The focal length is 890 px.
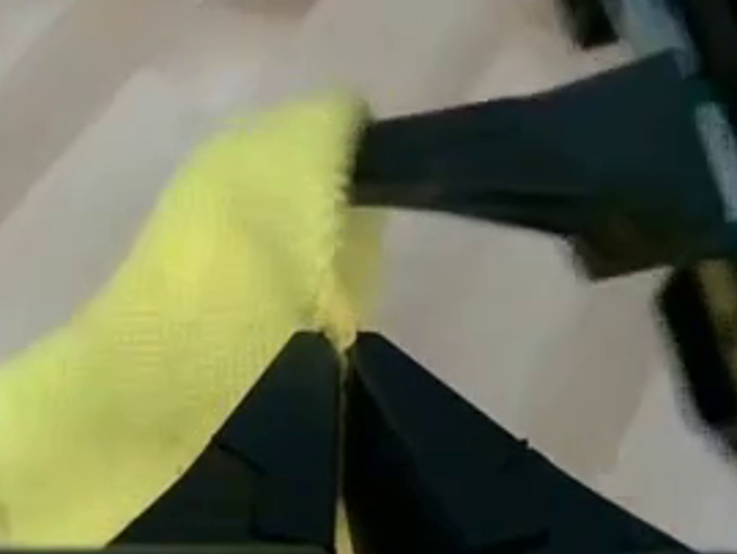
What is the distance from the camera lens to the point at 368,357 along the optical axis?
0.097 metres

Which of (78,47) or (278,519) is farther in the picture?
(78,47)

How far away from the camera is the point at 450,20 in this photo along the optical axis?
0.477 meters

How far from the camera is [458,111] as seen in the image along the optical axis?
146mm

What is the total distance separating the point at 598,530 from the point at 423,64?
41.8 centimetres

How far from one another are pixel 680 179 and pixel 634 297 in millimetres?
319

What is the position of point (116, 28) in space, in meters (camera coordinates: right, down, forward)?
(-0.124, -0.122, 0.419)

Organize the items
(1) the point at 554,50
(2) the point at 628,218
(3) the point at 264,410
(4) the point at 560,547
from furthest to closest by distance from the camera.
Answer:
1. (1) the point at 554,50
2. (2) the point at 628,218
3. (3) the point at 264,410
4. (4) the point at 560,547

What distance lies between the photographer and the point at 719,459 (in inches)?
17.01

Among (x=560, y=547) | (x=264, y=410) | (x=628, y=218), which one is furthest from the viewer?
(x=628, y=218)

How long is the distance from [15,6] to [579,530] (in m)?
0.418

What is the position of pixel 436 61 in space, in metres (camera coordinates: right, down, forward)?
(0.034, -0.112, 0.465)

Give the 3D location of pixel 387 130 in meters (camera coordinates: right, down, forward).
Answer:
(0.003, -0.024, 0.147)

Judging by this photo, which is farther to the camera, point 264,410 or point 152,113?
point 152,113

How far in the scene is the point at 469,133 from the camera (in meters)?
0.146

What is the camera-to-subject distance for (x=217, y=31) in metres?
0.434

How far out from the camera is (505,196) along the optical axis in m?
0.150

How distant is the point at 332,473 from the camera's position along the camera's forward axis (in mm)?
72

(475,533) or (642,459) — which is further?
(642,459)

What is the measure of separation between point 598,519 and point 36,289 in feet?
1.110

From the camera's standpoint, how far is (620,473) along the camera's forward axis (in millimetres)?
415

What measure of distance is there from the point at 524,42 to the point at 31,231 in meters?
0.278

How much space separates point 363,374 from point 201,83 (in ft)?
1.164
